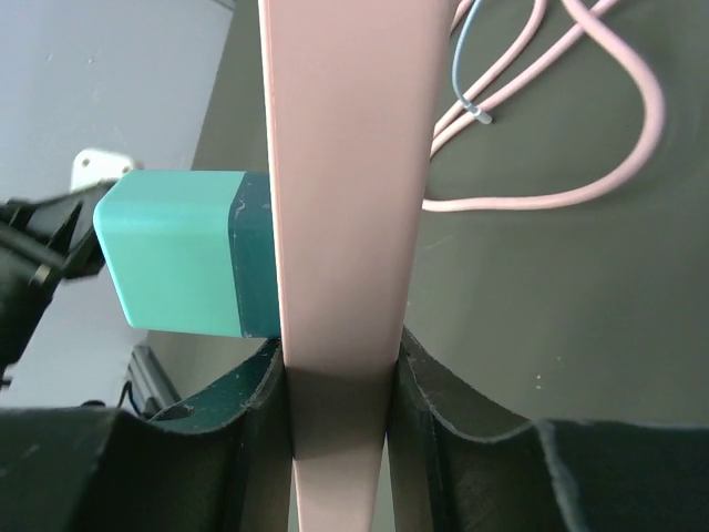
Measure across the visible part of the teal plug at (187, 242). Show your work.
True span ≈ 4.7 cm
Opposite edges: (187, 171), (187, 331)
Apparent span = 331 − 171 = 160 px
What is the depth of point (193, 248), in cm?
11.4
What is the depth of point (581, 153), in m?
0.24
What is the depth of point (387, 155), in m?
0.07
